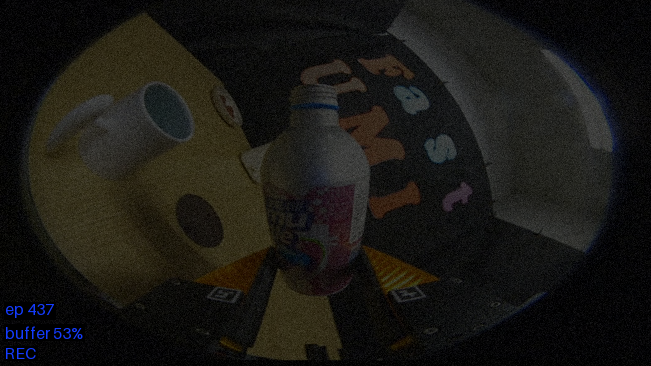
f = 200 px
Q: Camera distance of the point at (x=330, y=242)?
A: 110 millimeters
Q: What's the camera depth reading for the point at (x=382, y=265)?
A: 114 millimeters
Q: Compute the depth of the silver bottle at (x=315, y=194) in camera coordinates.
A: 98 millimeters
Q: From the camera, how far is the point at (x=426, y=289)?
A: 74 millimeters
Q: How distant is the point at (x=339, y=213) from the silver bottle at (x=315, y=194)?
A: 19 millimeters
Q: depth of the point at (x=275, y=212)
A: 108 millimeters
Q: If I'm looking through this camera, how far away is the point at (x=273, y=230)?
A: 117 millimeters
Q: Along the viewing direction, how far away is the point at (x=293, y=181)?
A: 97 millimeters
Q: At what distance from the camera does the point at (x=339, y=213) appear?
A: 105 millimeters
